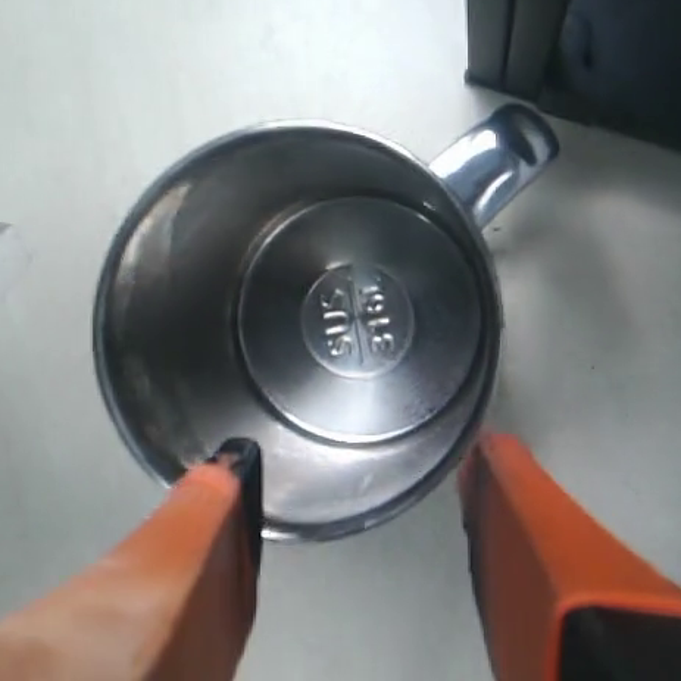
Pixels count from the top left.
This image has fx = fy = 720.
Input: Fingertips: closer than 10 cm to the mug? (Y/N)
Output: Y
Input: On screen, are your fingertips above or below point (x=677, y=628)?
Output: Above
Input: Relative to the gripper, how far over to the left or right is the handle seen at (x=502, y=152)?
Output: 3.2 cm to the right
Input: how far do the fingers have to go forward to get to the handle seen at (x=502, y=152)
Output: 7.2 cm
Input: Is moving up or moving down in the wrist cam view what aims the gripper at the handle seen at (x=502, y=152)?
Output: Up
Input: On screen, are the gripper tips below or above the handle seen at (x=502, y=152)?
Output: Below
